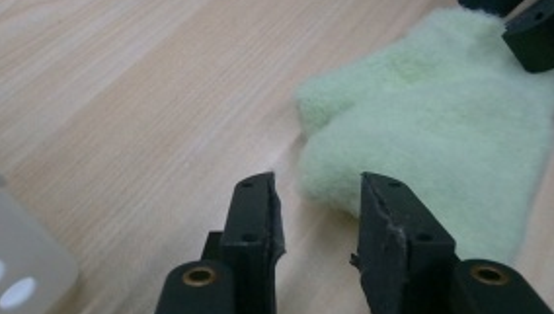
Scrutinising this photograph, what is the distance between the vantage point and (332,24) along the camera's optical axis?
0.191 meters

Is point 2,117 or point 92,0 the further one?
point 92,0

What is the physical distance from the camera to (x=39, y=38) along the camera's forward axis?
0.186 meters

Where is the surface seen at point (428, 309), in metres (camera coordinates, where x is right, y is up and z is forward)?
(0.026, -0.026, 0.070)

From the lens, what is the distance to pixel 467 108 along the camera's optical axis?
0.434ft

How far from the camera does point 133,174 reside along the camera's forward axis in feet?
0.488

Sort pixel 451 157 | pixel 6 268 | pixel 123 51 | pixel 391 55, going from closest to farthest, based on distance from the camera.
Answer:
pixel 6 268 → pixel 451 157 → pixel 391 55 → pixel 123 51

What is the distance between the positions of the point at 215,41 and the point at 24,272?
0.390 feet

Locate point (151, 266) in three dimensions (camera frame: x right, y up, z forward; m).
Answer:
(-0.039, -0.034, 0.130)

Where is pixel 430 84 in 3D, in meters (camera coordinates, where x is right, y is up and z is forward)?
(0.051, 0.024, 0.141)

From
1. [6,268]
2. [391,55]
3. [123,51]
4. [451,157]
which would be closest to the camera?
[6,268]

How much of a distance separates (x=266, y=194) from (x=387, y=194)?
0.024 meters

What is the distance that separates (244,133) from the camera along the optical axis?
15.8 cm

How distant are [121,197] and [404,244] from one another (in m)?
0.105

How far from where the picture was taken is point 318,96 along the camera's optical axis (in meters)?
0.141

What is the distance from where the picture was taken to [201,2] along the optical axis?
0.652 ft

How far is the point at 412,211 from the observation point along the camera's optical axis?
0.077m

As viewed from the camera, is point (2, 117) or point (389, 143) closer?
point (389, 143)

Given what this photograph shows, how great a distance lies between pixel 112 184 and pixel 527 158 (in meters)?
0.136

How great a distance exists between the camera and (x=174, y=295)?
0.062 meters

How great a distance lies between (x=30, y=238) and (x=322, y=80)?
98 millimetres

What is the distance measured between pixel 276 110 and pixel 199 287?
0.108 meters

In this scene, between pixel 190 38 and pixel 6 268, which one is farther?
pixel 190 38
